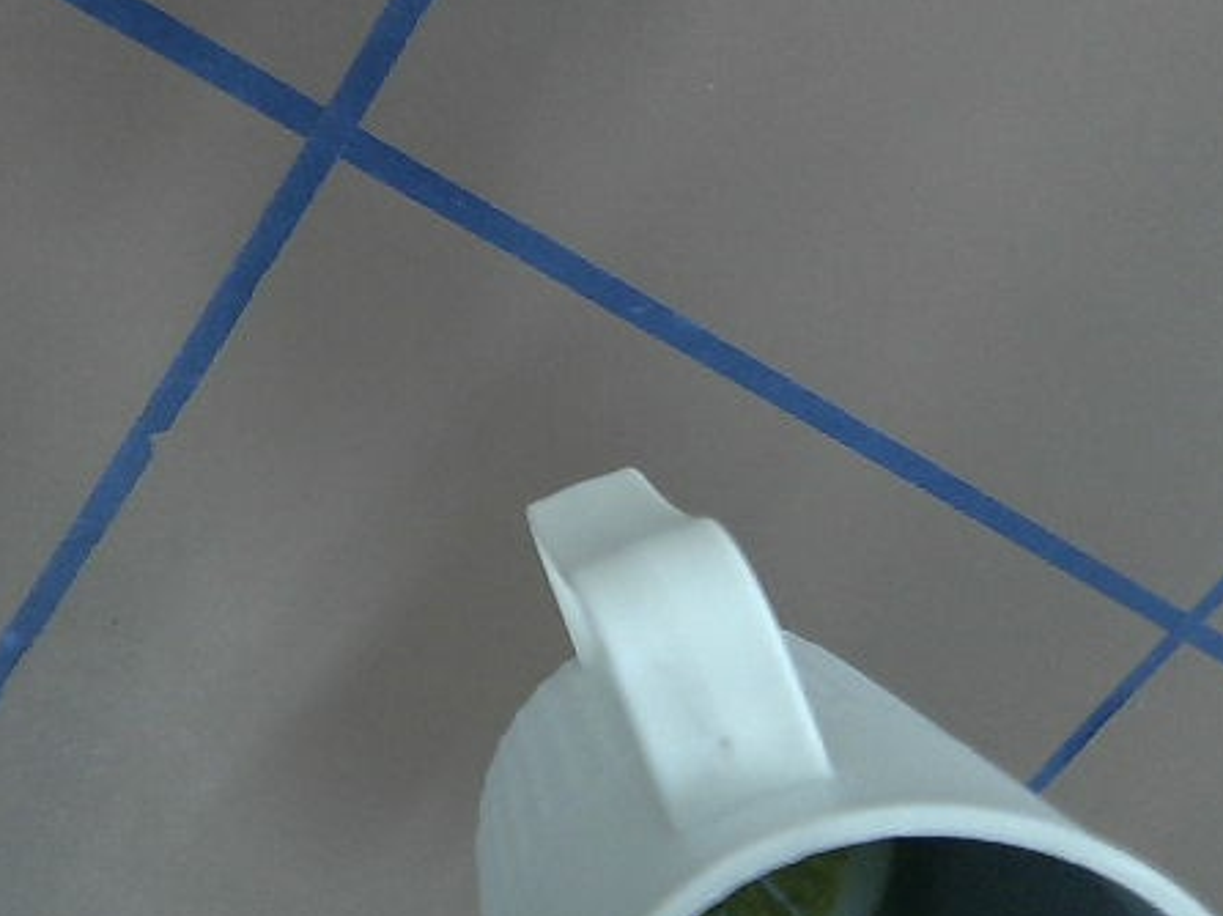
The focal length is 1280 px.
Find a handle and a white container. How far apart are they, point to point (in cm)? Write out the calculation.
Handle: at (662, 601), depth ≈ 15.1 cm
White container: at (706, 752), depth ≈ 14.1 cm
Difference across the image ≈ 1.5 cm
Depth difference = 15.1 - 14.1 = 1.0 cm
Straight-line distance = sqrt(difference across the image^2 + depth difference^2) = sqrt(1.5^2 + 1.0^2) = 1.8 cm
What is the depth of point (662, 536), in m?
0.156
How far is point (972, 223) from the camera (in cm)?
39.2
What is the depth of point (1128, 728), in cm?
51.3
